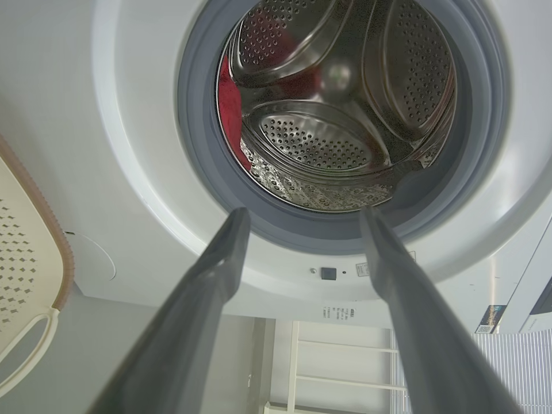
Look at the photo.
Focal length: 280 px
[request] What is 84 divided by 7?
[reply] 12
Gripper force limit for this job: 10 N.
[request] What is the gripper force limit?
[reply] 10 N
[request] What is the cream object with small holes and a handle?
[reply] a laundry basket
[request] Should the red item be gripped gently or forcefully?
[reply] gently
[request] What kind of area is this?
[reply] a laundry area
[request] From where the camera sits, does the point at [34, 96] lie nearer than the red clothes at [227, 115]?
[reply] yes
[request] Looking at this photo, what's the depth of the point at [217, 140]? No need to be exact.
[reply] 0.39 metres
